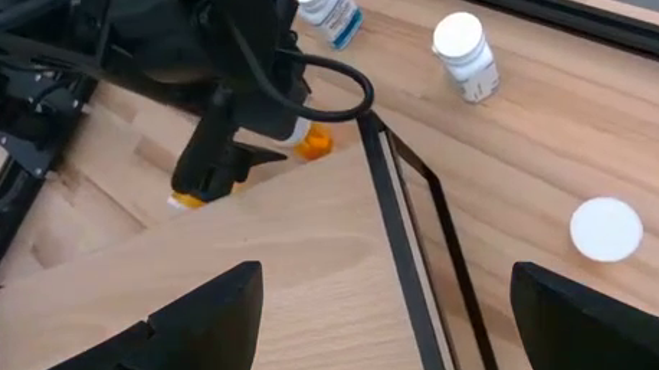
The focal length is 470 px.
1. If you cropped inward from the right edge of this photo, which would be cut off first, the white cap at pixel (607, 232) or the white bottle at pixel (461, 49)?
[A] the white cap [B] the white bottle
[A] the white cap
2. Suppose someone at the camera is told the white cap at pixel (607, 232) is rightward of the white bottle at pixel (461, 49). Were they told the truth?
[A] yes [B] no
[A] yes
